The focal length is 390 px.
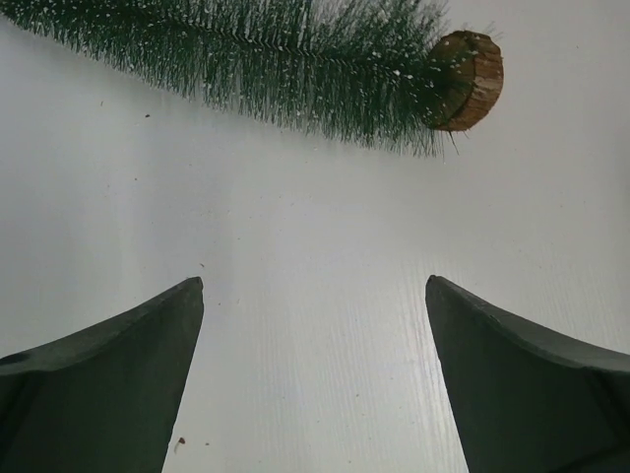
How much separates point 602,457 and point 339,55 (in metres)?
0.30

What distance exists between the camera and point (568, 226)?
1.199 feet

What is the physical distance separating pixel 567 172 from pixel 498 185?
0.07 meters

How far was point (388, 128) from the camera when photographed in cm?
34.1

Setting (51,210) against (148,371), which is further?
(51,210)

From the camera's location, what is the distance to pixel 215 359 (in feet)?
1.03

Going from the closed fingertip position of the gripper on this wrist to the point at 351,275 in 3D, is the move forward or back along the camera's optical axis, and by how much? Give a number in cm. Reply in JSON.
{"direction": "forward", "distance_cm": 18.6}

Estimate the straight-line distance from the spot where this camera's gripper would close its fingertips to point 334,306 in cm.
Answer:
18.7

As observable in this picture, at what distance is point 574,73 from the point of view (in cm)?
38.5

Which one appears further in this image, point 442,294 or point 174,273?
point 174,273

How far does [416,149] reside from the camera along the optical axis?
0.36m

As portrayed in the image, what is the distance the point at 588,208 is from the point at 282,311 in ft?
1.02

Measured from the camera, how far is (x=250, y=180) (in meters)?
0.34

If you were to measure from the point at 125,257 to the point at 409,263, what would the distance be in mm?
242

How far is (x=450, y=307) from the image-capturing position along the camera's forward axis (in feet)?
0.40

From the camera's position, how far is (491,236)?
1.165 ft

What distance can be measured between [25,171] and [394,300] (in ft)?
1.08

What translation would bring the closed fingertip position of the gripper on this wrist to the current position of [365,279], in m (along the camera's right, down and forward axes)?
(0.043, 0.017, 0.187)

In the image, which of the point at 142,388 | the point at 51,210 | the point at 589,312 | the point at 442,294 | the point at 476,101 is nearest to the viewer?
the point at 142,388

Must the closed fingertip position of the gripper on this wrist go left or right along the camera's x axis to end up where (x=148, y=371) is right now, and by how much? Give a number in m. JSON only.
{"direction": "left", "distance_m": 0.043}

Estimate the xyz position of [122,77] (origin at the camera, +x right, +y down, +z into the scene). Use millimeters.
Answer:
(-171, -141, 332)

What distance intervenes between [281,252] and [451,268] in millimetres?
154

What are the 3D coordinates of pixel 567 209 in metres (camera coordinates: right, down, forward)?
(0.240, -0.029, 0.367)

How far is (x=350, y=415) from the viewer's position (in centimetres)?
32.2

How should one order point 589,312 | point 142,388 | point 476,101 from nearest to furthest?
point 142,388 → point 476,101 → point 589,312

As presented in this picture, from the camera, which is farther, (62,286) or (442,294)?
(62,286)

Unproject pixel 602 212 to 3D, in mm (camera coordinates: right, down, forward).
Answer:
(278, -26, 371)
